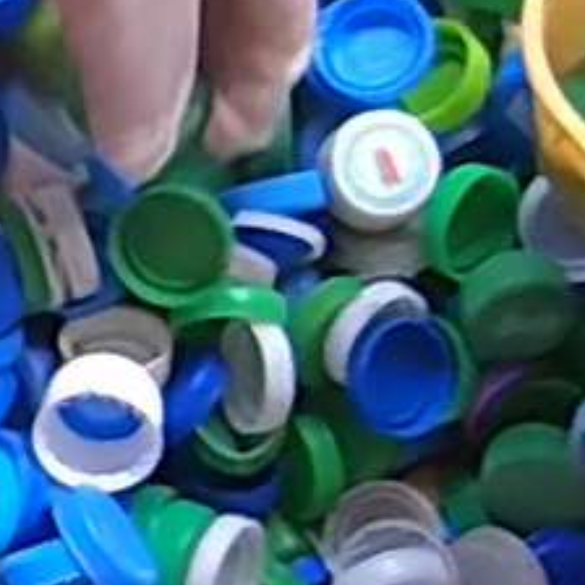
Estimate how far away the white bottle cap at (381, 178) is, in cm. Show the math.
Opposite edges: (380, 109), (380, 232)
Physical span ≈ 3.3 cm
Span in the image = 232 - 109 = 123 px
Focal length ≈ 1600 px
Distance from the camera = focal length * physical span / span in the image = 1600 * 3.3 / 123 = 42.9 cm
